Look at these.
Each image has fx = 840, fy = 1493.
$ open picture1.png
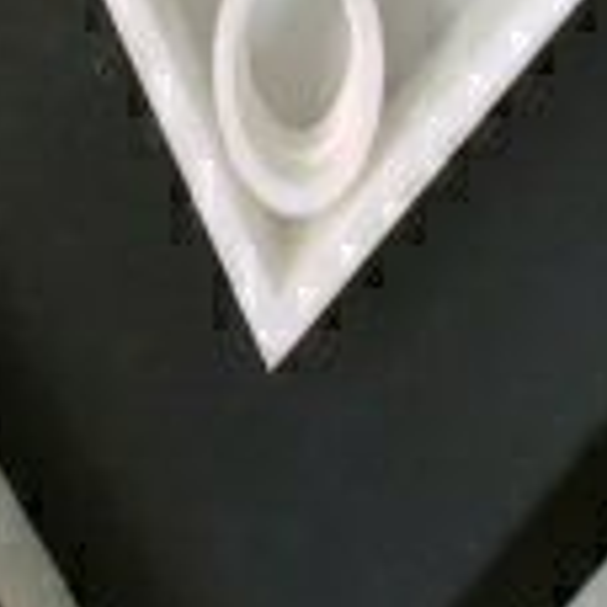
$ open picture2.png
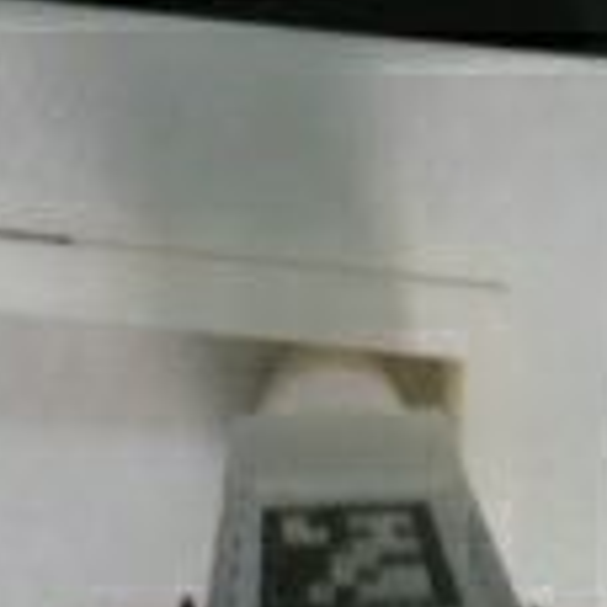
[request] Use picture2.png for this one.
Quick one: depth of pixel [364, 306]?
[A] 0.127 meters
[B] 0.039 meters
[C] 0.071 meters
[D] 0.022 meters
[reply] [A]
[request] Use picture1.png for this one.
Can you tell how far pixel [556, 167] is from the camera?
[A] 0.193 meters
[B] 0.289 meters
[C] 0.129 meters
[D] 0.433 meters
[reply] [A]
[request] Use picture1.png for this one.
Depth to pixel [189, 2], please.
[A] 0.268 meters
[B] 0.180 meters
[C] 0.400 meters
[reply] [B]
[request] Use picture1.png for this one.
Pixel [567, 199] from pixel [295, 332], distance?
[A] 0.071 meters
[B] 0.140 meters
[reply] [A]
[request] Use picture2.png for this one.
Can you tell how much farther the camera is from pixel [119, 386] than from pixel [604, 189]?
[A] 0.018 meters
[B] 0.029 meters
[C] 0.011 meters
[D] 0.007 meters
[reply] [B]
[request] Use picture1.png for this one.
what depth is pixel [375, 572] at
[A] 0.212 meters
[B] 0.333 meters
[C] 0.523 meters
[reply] [A]
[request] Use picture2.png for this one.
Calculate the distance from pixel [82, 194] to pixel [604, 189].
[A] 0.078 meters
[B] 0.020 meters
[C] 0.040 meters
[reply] [A]
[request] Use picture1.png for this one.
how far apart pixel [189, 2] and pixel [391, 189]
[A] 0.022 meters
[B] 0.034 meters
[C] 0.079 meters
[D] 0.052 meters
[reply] [D]
